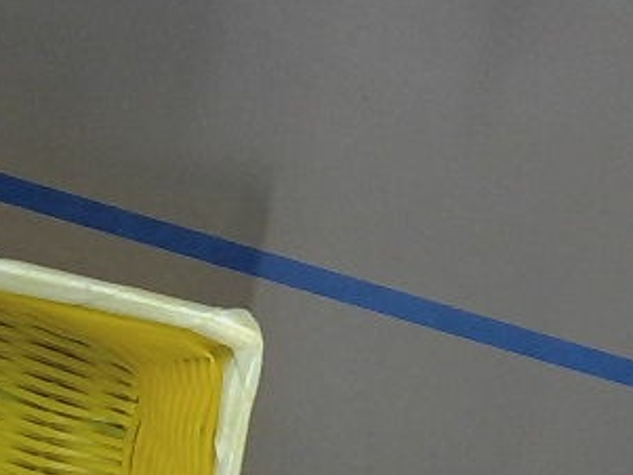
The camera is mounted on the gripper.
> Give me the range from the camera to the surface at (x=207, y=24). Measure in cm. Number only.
34.8
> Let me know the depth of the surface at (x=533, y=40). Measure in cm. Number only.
35.6
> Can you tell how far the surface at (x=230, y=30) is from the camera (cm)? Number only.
34.8
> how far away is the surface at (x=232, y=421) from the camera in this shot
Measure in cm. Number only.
28.8
